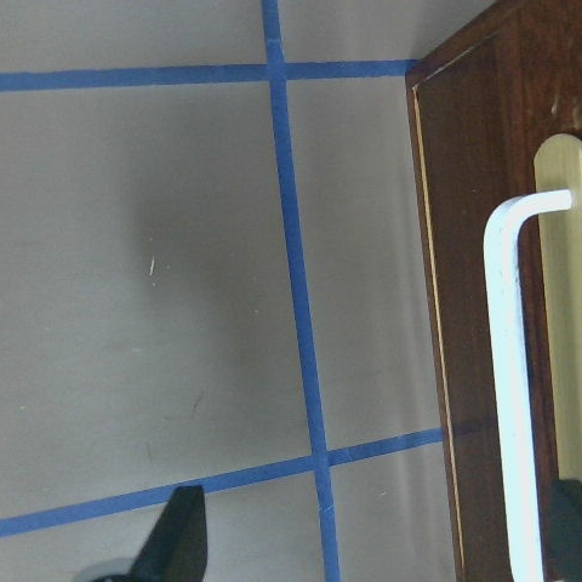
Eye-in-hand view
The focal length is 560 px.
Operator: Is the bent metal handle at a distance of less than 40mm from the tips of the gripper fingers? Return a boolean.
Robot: False
